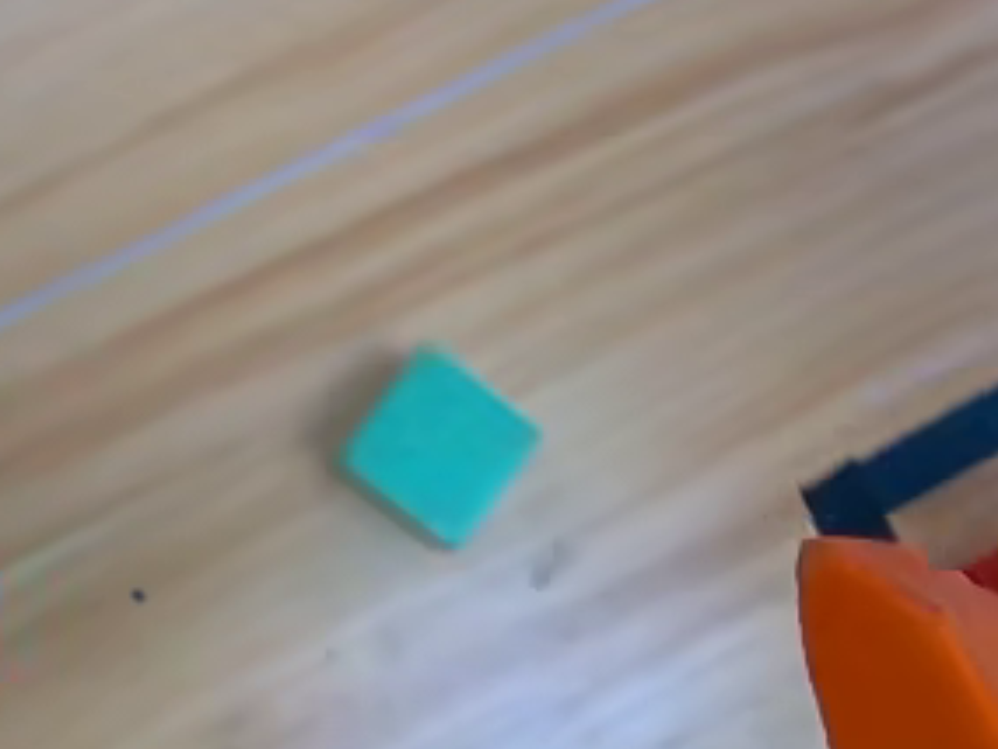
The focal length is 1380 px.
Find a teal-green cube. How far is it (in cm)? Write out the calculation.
Location: (439, 446)
Opposite edges: (394, 509), (485, 388)
Size in the image = √((485 − 394)² + (509 − 388)²) = 151 px
Real size ≈ 4.0 cm
Depth = focal length × real size ÷ size in the image = 1380 × 4.0 ÷ 151 = 36.6 cm
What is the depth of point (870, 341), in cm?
41.4
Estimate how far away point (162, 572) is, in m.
0.400
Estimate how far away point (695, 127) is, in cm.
41.1
